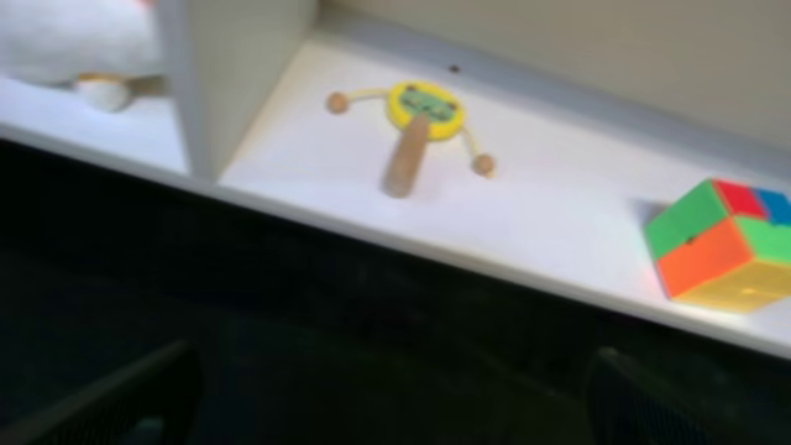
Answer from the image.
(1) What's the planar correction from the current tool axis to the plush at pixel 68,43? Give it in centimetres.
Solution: left: 14.5 cm and up: 6.1 cm
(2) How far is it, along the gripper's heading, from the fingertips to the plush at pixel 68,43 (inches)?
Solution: 4.6 in
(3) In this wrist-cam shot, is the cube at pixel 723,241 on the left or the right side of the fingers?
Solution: right
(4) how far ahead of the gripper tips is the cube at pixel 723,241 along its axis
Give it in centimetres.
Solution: 10.1 cm
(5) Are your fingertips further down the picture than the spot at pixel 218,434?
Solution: no
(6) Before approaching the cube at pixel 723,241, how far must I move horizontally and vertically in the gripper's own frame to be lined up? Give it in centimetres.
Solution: right: 16.1 cm and down: 2.6 cm
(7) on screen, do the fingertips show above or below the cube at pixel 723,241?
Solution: below
